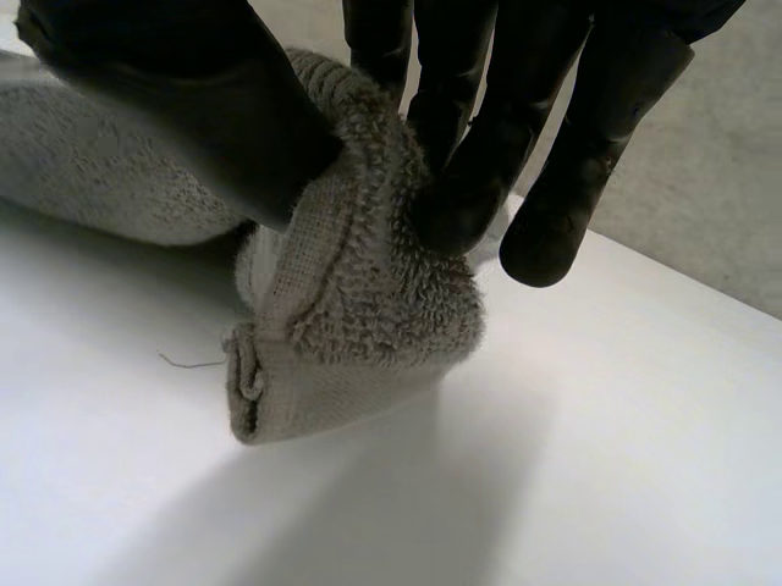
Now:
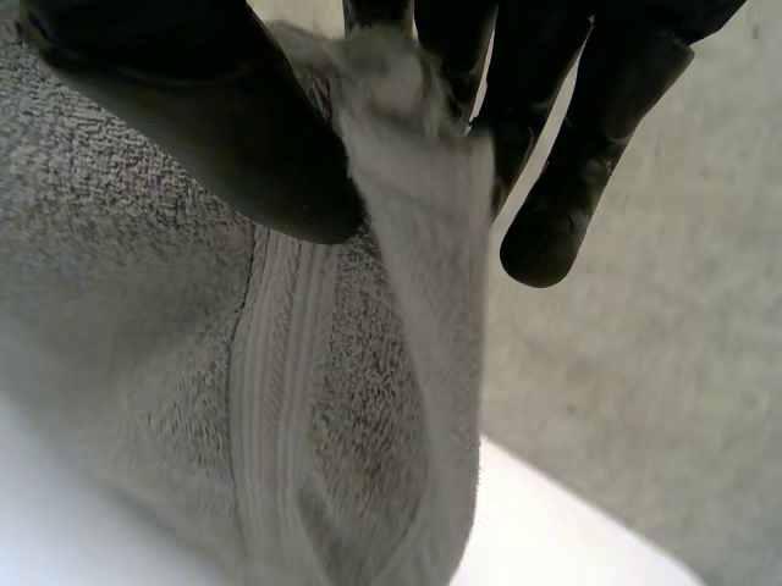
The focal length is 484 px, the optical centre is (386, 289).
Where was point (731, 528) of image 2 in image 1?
out of view
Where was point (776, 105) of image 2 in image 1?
out of view
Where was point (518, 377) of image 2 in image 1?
[713, 184]
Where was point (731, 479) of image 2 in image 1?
out of view
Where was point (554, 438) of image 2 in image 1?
[759, 256]
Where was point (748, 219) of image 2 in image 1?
out of view
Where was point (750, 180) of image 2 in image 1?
out of view
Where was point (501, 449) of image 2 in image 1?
[685, 275]
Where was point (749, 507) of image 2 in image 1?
out of view
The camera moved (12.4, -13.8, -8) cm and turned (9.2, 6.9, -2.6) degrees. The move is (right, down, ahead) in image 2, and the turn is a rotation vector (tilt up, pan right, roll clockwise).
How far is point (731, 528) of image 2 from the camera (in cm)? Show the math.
In image 1: out of view, so can't triangulate
Estimated depth ~ 58.9 cm
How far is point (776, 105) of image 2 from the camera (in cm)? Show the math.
In image 1: out of view, so can't triangulate
Estimated depth ~ 52.5 cm
